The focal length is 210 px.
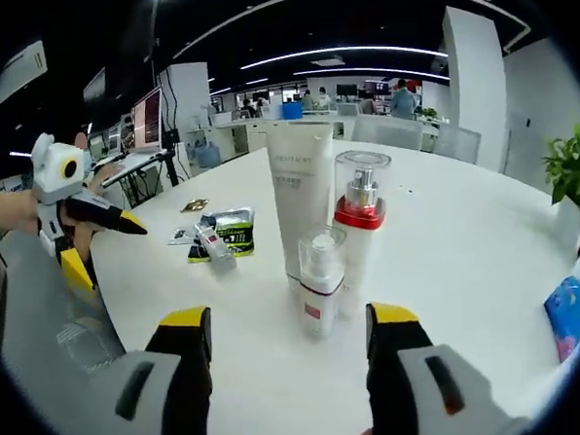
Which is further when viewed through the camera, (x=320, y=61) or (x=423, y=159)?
(x=320, y=61)

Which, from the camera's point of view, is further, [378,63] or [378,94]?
[378,63]

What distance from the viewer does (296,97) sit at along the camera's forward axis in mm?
5159

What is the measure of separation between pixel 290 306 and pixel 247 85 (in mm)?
6282

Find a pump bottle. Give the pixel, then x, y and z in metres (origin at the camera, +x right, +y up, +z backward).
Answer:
[359,223], at (0.049, -0.004, -0.140)

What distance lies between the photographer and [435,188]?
0.46 m

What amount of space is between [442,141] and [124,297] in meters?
1.97

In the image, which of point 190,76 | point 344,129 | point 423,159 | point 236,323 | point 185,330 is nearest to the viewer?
point 185,330

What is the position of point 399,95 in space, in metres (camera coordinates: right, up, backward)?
(2.040, 2.260, -2.911)

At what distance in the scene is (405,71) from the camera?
3917 millimetres

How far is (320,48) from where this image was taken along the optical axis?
3527mm

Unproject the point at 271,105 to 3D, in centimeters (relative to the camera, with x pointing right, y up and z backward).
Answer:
(-27.3, 162.9, -265.6)

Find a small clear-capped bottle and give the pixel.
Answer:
(318, 281)

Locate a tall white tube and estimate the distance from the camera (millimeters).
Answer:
(301, 194), 163 millimeters

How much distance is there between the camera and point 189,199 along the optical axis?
0.52 m

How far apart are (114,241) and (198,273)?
12.21 inches

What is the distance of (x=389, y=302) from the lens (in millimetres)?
206

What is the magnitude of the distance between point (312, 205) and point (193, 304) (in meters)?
0.20

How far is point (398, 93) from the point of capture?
2.92 meters

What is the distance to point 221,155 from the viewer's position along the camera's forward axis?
3.55 m
